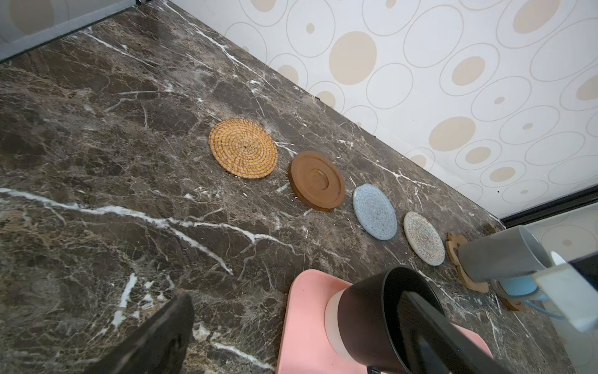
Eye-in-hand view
Question: Estimate depth: the cream-grey knitted round at pixel [424, 237].
A: 186 millimeters
B: 282 millimeters
C: 650 millimeters
D: 429 millimeters
Answer: D

Question: What's the z-distance of the woven tan rattan disc at pixel [243, 153] from the camera?
A: 316 millimeters
B: 44 millimeters
C: 85 millimeters
D: 164 millimeters
Answer: A

Question: For this image, determine the depth of the tan paw-shaped coaster at pixel [453, 246].
A: 984 millimeters
B: 2082 millimeters
C: 465 millimeters
D: 4403 millimeters
Answer: C

Question: What distance is the blue-grey knitted round at pixel [374, 212] from the camera at?
A: 188 millimeters
B: 395 millimeters
C: 829 millimeters
Answer: B

Question: How far is the smooth brown disc at pixel [316, 181] from where the picture was taken?
A: 1511 millimeters
B: 361 millimeters
C: 3092 millimeters
D: 738 millimeters
Answer: B

Question: Depth reading at point [342, 297]?
A: 165 millimeters
B: 113 millimeters
C: 78 millimeters
D: 240 millimeters
Answer: D

Question: Estimate depth: point [419, 222].
A: 449 millimeters
B: 301 millimeters
C: 135 millimeters
D: 201 millimeters
Answer: A

Question: Which object lies further away from the lens, point [379, 255] or point [428, 65]?
A: point [428, 65]
B: point [379, 255]
Answer: A

